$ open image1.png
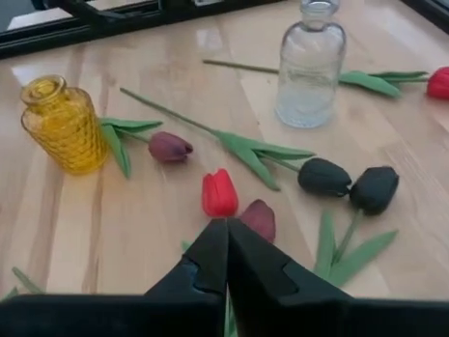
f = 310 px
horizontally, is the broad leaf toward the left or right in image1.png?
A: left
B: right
B
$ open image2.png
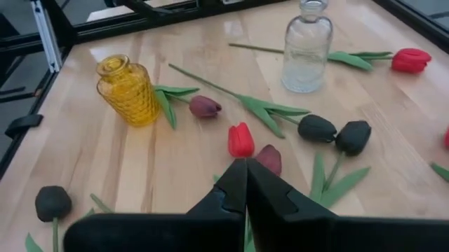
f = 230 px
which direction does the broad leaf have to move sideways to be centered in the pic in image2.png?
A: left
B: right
A
